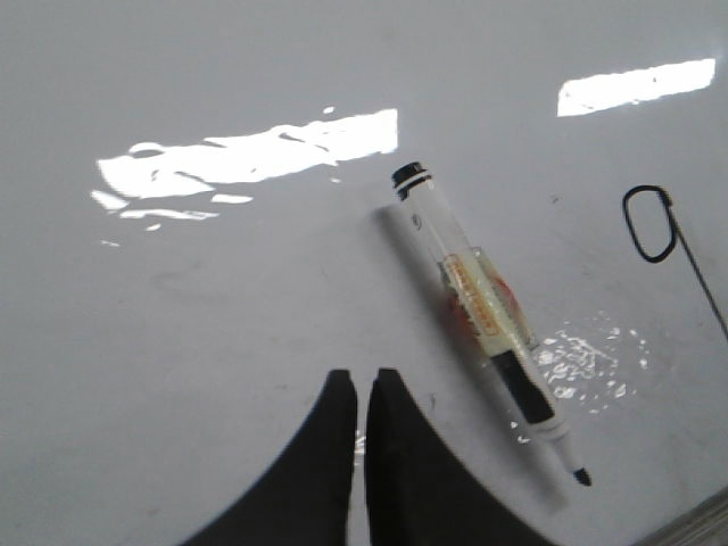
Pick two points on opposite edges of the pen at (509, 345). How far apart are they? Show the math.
Real span ≈ 14.4 cm
Opposite edges: (410, 164), (586, 485)
Apparent span = sqrt((586 - 410)^2 + (485 - 164)^2) = 366 px
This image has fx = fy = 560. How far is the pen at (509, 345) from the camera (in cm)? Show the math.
Distance from the camera = focal length * real span / apparent span = 560 * 14.4 / 366 = 22.0 cm
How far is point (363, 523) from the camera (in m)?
0.192
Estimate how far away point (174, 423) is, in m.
0.182
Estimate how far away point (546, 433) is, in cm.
20.8
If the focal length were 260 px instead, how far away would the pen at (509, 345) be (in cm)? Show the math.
Distance from the camera = focal length * real span / apparent span = 260 * 14.4 / 366 = 10.2 cm
